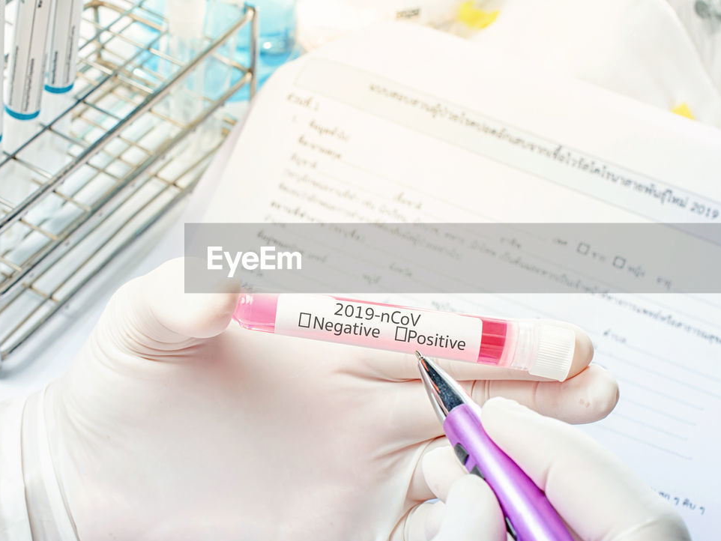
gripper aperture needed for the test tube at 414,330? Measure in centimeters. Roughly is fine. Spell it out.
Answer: One centimetre
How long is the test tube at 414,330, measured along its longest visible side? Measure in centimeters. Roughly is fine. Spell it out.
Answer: Ten centimetres
